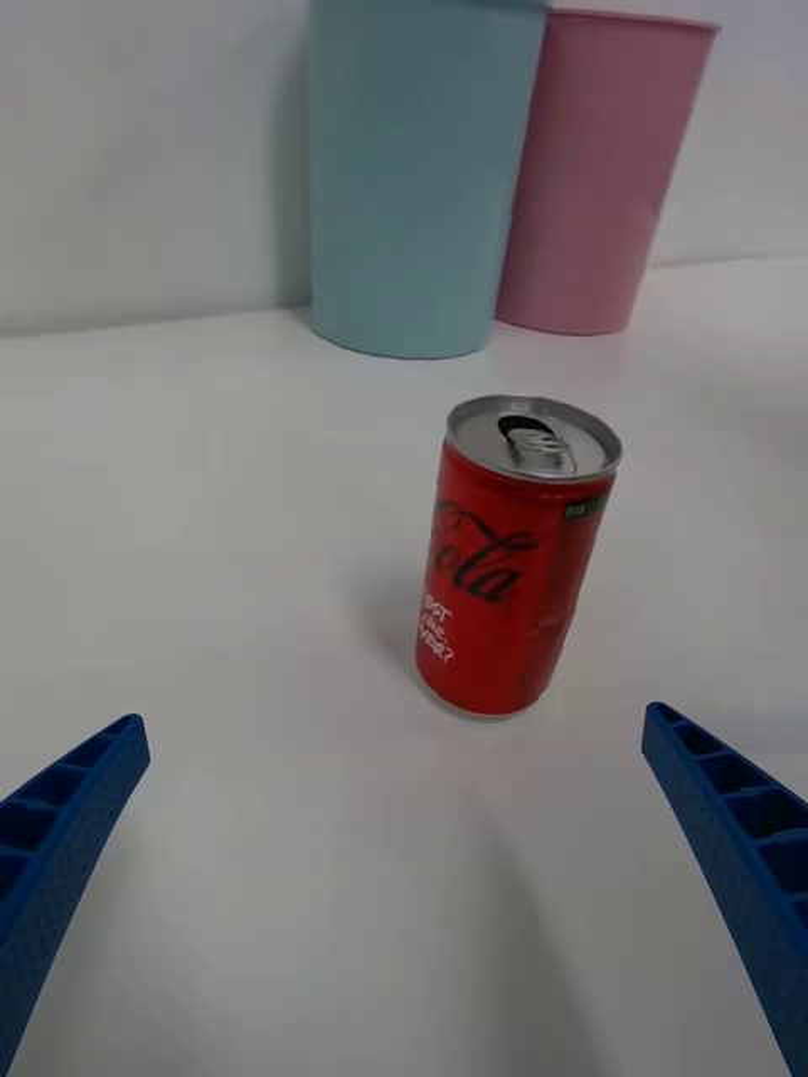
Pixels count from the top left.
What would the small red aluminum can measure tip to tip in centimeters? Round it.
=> 11 centimetres
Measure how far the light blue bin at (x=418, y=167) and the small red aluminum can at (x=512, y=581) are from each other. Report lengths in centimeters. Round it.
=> 35 centimetres
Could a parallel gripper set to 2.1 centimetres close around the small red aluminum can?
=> no
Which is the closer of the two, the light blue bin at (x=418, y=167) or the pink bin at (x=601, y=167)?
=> the light blue bin
